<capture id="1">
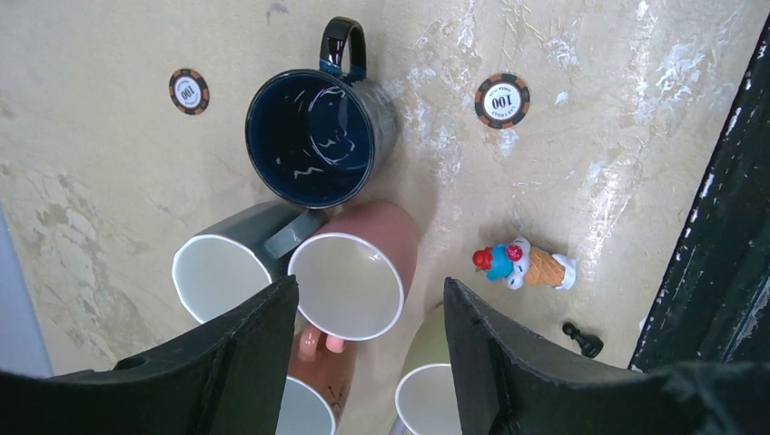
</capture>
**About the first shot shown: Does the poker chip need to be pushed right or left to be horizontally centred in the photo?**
left

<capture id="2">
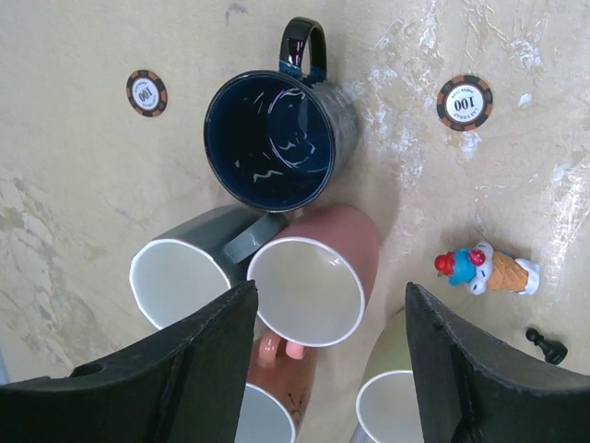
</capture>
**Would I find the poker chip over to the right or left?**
right

